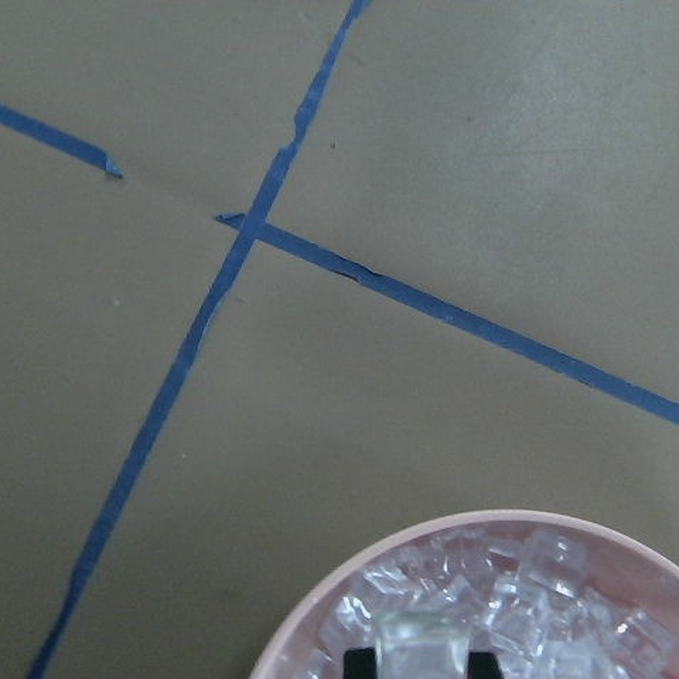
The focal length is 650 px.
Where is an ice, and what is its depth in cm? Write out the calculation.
Pixel: (418, 644)
Edges: (376, 645), (468, 645)
Size in pixels = 468 - 376 = 92 px
Actual size ≈ 2.4 cm
Distance = focal length × actual size / size in pixels = 650 × 2.4 / 92 = 17.0 cm
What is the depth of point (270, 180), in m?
0.35
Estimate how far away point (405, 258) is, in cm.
34.6
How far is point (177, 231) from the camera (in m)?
0.35
